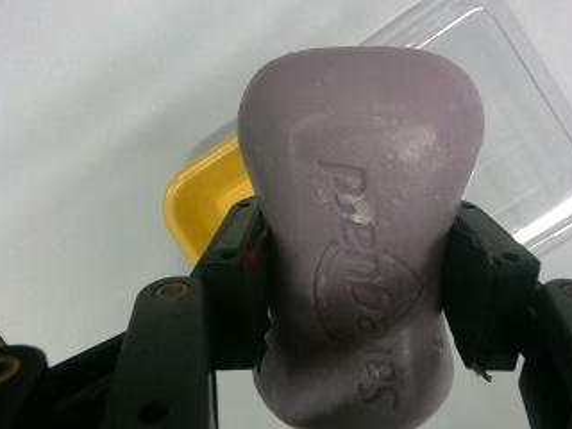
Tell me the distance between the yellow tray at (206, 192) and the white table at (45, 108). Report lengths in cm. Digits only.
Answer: 11.0
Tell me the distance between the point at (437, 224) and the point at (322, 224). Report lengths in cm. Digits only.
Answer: 2.3
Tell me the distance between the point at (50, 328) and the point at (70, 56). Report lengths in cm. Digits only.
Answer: 15.9
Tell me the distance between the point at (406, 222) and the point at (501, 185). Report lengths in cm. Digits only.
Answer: 15.3
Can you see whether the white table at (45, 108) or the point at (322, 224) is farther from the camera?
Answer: white table at (45, 108)
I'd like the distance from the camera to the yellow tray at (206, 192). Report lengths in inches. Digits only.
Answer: 7.9
